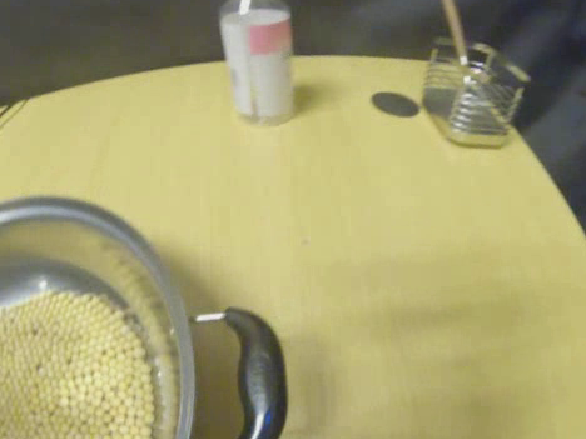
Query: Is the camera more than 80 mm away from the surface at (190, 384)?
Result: Yes
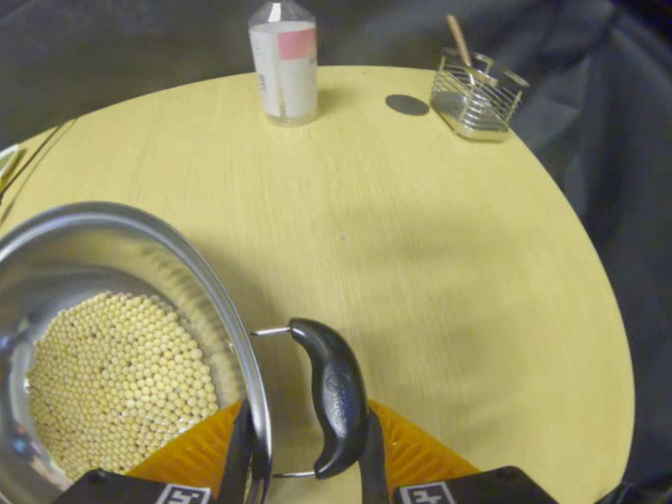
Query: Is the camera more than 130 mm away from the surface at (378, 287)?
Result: Yes
